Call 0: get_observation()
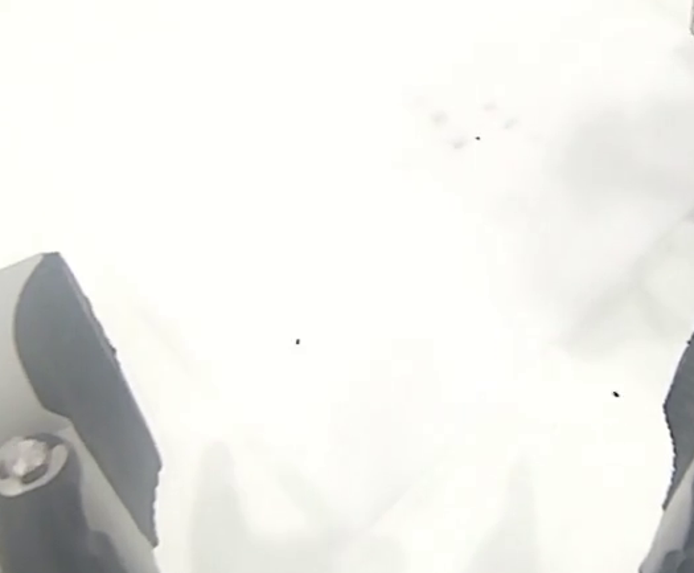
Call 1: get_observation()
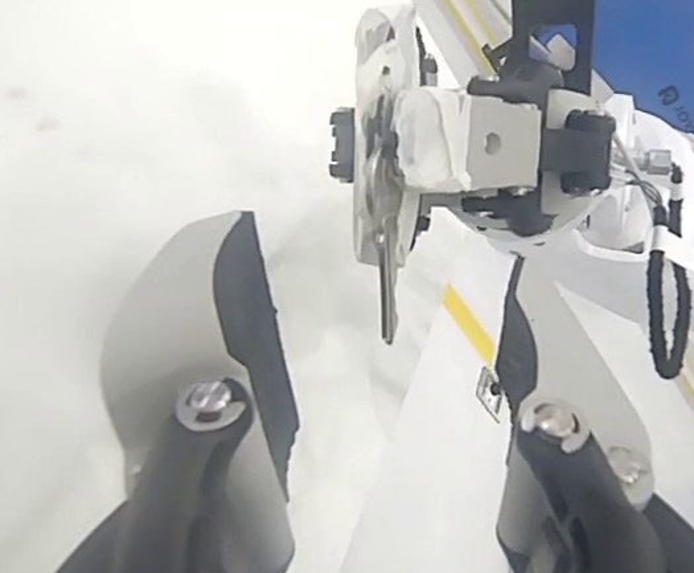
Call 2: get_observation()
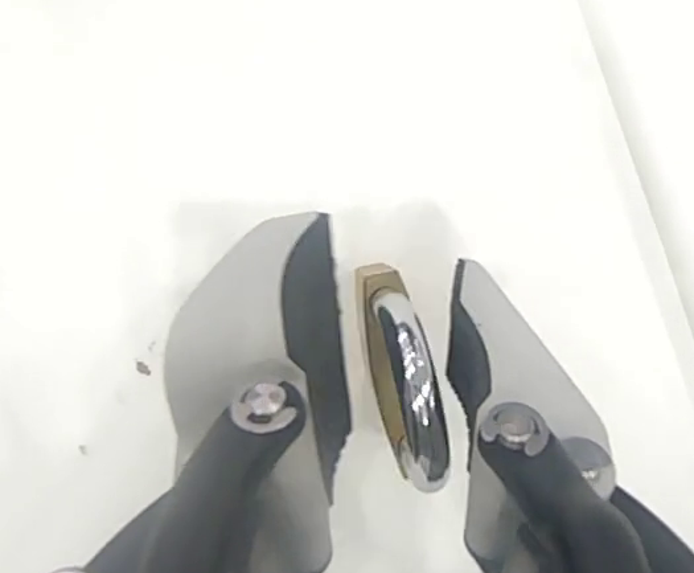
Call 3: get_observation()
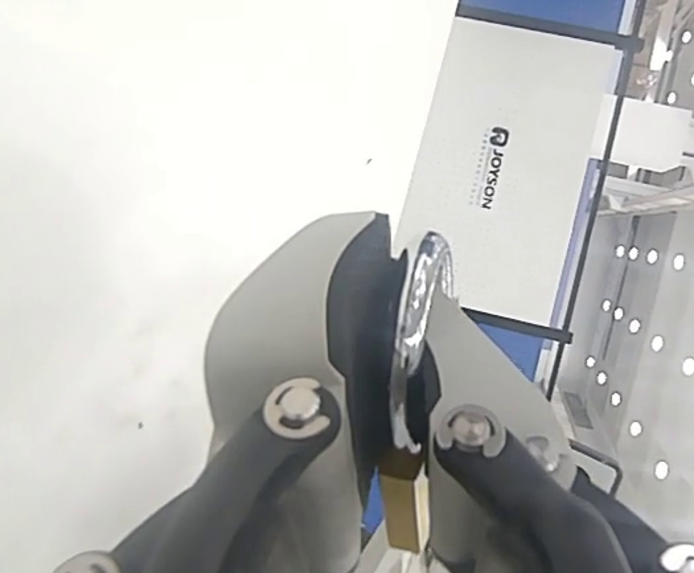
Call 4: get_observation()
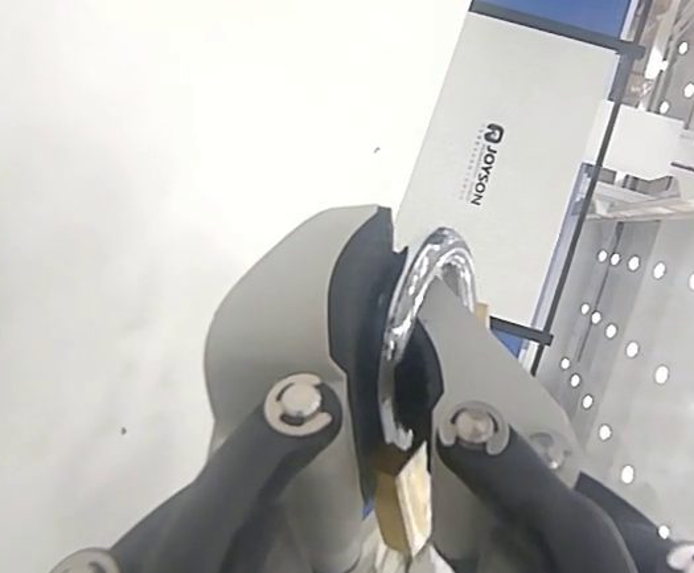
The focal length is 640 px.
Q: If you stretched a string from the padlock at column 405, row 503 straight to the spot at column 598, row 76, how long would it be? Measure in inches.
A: Approx. 120.8 inches.
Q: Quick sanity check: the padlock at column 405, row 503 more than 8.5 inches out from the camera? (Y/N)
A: N.
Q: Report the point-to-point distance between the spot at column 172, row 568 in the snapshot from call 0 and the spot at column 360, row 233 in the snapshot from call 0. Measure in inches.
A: Approx. 5.7 inches.
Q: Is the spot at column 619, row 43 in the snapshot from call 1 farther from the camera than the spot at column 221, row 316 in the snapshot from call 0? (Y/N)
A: Y.
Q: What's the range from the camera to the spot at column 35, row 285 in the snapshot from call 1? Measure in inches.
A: Approx. 8.3 inches.
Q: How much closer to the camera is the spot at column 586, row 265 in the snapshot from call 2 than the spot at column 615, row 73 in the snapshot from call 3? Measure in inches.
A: 102.9 inches.
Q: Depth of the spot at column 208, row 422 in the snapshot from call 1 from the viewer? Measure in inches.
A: Approx. 3.4 inches.
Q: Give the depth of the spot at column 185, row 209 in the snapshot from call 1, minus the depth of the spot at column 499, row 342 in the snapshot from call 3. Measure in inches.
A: -110.3 inches.
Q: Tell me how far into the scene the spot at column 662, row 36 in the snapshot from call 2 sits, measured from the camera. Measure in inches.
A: Approx. 6.3 inches.
